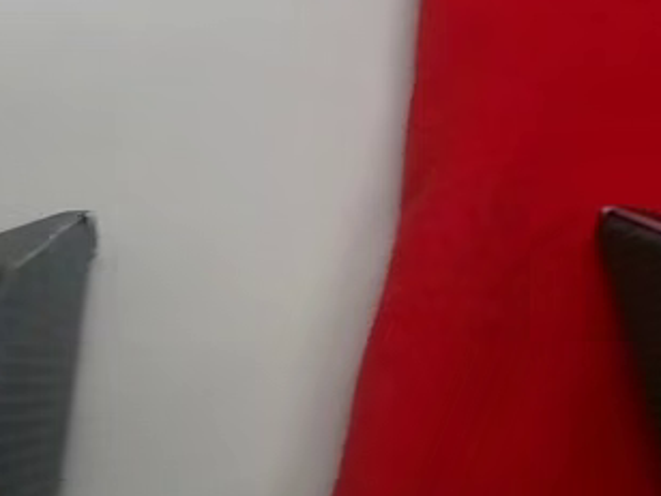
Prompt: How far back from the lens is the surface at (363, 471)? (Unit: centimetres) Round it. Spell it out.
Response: nine centimetres

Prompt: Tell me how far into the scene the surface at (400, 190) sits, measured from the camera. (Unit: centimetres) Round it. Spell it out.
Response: eleven centimetres

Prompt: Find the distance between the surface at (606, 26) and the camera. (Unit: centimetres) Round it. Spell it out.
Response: eleven centimetres

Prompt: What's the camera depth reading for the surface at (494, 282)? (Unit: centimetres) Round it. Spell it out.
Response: ten centimetres

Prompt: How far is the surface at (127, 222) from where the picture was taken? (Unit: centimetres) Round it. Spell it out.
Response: ten centimetres

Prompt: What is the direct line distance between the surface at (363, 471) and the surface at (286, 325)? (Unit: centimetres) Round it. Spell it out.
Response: two centimetres

